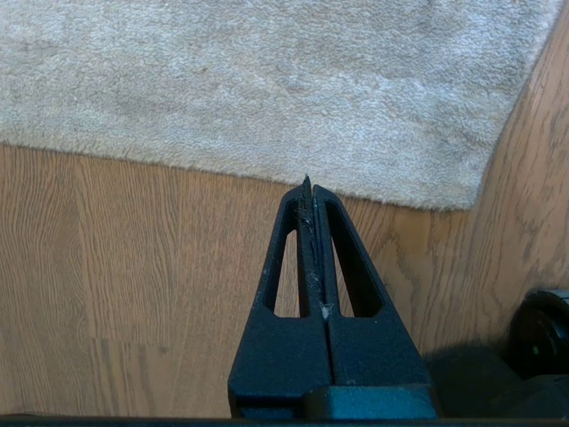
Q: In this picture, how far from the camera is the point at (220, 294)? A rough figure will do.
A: 21 inches.
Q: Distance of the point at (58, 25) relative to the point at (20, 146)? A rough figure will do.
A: 6 inches.
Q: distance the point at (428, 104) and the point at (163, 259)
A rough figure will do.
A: 15 inches.
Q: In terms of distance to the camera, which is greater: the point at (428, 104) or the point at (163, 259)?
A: The point at (163, 259).
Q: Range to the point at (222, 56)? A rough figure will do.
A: 16 inches.
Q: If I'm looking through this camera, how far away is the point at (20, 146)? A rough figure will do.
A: 18 inches.
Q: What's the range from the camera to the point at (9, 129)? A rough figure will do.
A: 17 inches.
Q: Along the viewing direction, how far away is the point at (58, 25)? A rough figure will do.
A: 16 inches.
